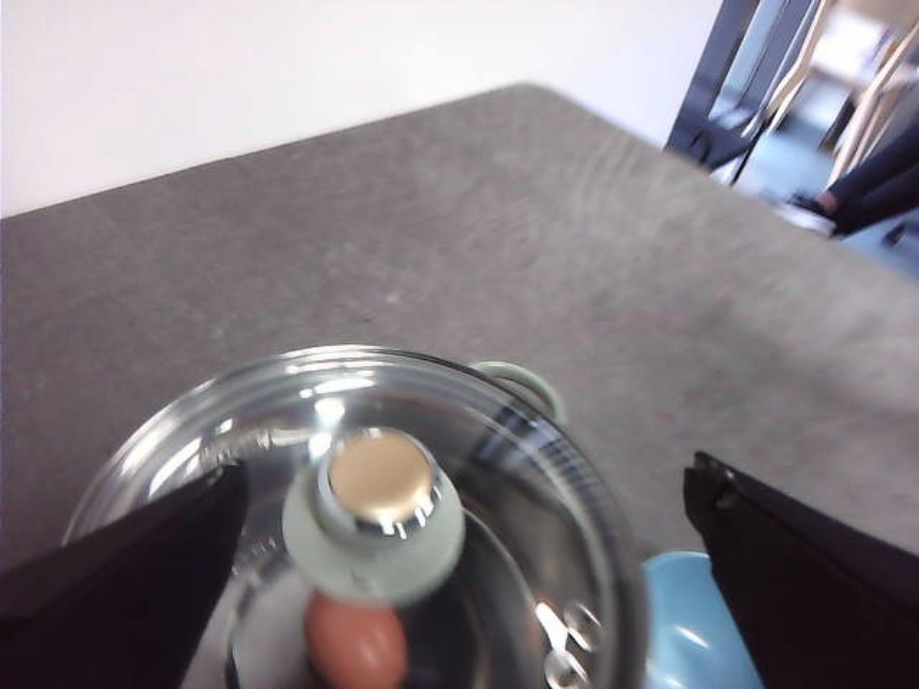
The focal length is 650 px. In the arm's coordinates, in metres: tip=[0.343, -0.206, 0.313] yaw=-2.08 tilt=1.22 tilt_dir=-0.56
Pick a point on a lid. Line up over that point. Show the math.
Lid: at (432, 416)
Spot straight below the gripper: below the image
Error right in the image ≈ 0.003 m
Error up in the image ≈ 0.177 m
Image right, in the arm's axes = (cos(yaw), sin(yaw)) = (cos(-2.08), sin(-2.08)) = (-0.487, -0.873)
Image up, in the arm's axes = (-sin(yaw), cos(yaw)) = (0.873, -0.487)
Move = error right × image right + error up × image up = 0.003 × (-0.487, -0.873) + 0.177 × (0.873, -0.487) = (0.153, -0.089) m
New position = tip + move = (0.343, -0.206) + (0.153, -0.089) = (0.496, -0.295) m
Distance to move = √(0.153² + (-0.089)²) = 0.177 m
Lined up to begin with (within 0.02 m)? 0.177 ≥ 0.02, so no
